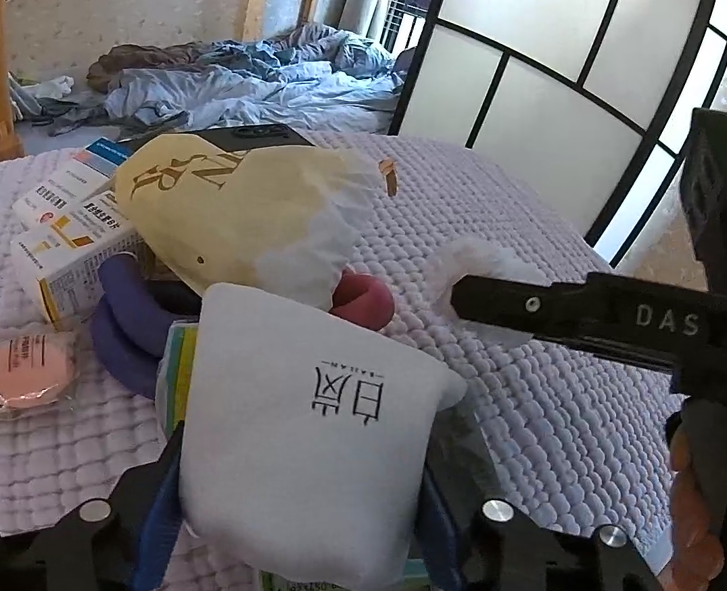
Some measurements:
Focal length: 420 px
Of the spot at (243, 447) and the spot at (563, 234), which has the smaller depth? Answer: the spot at (243, 447)
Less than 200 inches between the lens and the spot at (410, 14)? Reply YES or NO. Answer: YES
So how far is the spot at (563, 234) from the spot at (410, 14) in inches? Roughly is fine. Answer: 116 inches
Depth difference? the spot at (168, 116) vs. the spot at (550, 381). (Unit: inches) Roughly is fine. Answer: 32 inches
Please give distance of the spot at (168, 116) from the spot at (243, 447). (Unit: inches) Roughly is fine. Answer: 49 inches
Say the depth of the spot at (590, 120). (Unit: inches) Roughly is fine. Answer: 37 inches
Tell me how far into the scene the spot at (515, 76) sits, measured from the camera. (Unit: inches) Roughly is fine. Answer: 39 inches
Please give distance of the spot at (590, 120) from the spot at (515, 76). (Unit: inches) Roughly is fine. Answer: 9 inches
